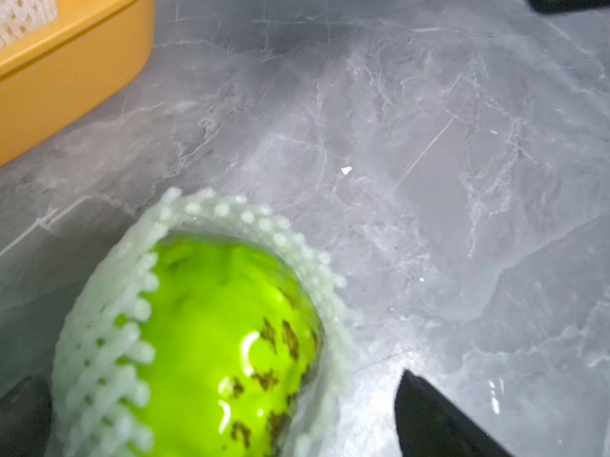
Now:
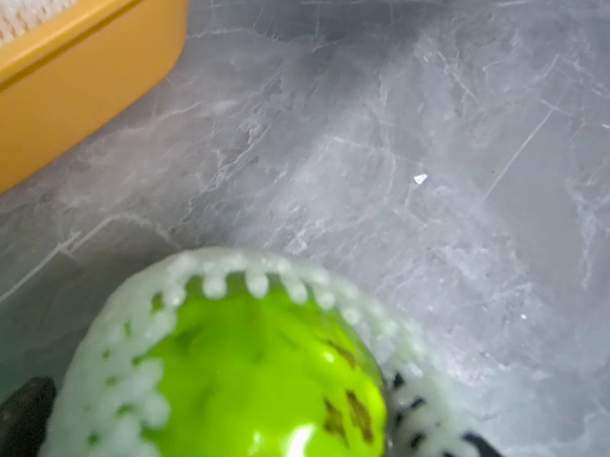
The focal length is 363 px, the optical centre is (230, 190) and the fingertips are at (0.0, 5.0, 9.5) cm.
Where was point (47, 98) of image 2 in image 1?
[31, 93]
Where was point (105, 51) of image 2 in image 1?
[83, 55]
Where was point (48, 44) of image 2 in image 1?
[37, 48]
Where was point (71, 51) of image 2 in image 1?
[54, 54]
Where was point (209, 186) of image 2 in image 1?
[170, 172]
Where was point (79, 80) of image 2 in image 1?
[60, 79]
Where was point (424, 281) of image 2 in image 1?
[345, 251]
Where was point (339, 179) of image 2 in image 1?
[280, 169]
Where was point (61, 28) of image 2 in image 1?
[49, 36]
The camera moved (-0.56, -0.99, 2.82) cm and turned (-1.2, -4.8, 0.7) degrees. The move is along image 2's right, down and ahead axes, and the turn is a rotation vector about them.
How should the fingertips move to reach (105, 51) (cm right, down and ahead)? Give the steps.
Same point in image 1: (83, 55)
Lens distortion: small
Corrected for the turn = (83, 55) rotated by (1.2, 4.8, -0.7) degrees = (115, 52)
Disparity in x = 115 − 105 = 10 px
Pixels from centre = 115 − 230 = -115 px
Depth = (focal length × move right − pixels from centre × move ahead) ÷ disparity = (363 × (-0.56) − (-115) × 2.82) ÷ 10 = (-203.28 − (-324.3)) ÷ 10 = 121.02 ÷ 10 = 12.1 cm
Right of the camera ≈ -4.2 cm
Down from the camera ≈ -4.3 cm
Offset = (right, down, depth) − fingertips = (-4.2, -4.3, 12.1) − (0.0, 5.0, 9.5) = (-4.2, -9.3, 2.6) cm
Between the fingers? no
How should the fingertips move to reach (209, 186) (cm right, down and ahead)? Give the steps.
Same point in image 1: (170, 172)
Lens distortion: small, but non-square pixels can throw off triangulation
Estimated depth ≈ 15.2 cm
Right of the camera = (x − centre x) × depth ÷ focal length = (209 − 230) × 15.2 ÷ 363 = -0.9 cm
Down from the camera = (y − centre y) × depth ÷ focal length = (186 − 190) × 15.2 ÷ 363 = -0.2 cm
Offset = (right, down, depth) − fingertips = (-0.9, -0.2, 15.2) − (0.0, 5.0, 9.5) = (-0.9, -5.2, 5.7) cm
Between the fingers? no
